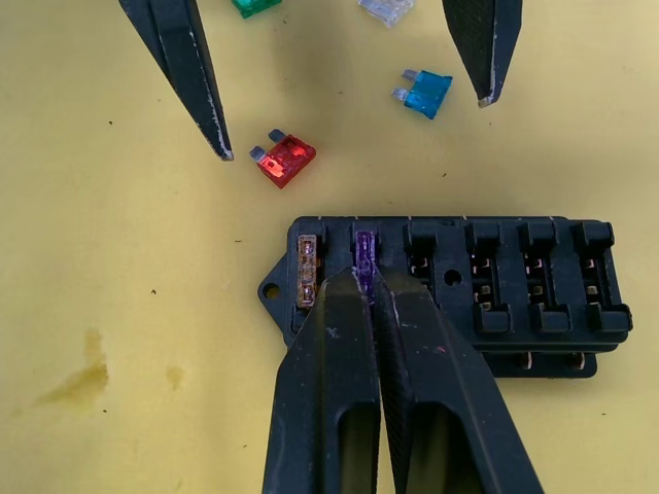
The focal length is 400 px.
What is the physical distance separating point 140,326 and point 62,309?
26 mm

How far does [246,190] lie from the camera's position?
14.2 centimetres

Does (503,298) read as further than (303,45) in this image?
No

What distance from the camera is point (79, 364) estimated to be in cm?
12.3

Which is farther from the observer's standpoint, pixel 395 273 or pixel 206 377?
pixel 206 377

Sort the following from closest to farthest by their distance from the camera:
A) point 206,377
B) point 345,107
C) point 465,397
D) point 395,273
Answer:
point 465,397
point 395,273
point 206,377
point 345,107

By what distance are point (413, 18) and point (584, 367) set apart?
0.15 metres

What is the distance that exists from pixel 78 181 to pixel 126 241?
3.0 centimetres

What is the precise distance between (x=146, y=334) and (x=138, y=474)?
40mm

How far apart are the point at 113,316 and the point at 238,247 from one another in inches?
1.77

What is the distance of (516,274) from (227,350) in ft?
0.30

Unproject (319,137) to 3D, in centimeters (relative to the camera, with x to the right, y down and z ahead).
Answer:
(-0.4, -4.1, 15.0)

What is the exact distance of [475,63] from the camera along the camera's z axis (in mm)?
118

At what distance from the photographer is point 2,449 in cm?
11.5

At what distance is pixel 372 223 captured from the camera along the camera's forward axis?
0.408 feet

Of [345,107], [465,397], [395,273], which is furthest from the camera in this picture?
[345,107]

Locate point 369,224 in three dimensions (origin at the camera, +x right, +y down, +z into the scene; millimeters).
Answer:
(12, -7, 124)

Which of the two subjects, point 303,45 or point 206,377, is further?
point 303,45

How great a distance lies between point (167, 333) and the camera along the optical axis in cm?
12.6

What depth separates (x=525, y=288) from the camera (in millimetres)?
118

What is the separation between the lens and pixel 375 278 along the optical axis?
97mm

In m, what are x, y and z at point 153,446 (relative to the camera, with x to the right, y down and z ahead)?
(-0.052, 0.059, 0.117)

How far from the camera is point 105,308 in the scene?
12.8 cm
